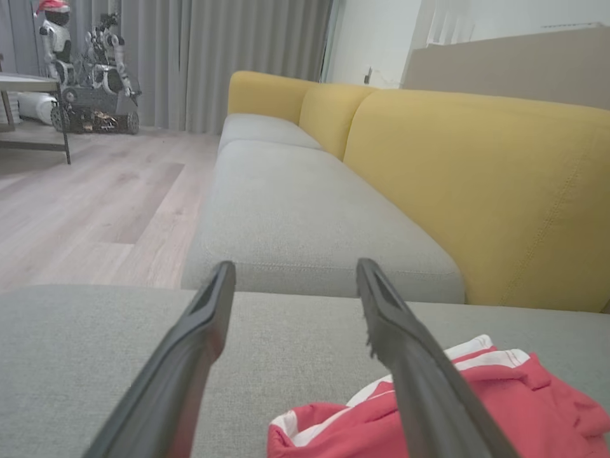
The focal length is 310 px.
Compute the depth of the surface at 196,182 in camera coordinates.
Answer:
Roughly 6.2 feet.
Compute the depth of the surface at 51,200 in camera coordinates.
Answer:
Roughly 4.4 feet.
Compute the depth of the surface at 346,379 in camera coordinates.
Answer:
Roughly 0.9 feet.
Compute the depth of the surface at 70,202 in camera coordinates.
Answer:
Roughly 4.4 feet.
Compute the depth of the surface at 314,222 in camera coordinates.
Answer:
Roughly 2.1 feet.
Compute the depth of the surface at 93,97 in camera coordinates.
Answer:
Roughly 8.6 feet.
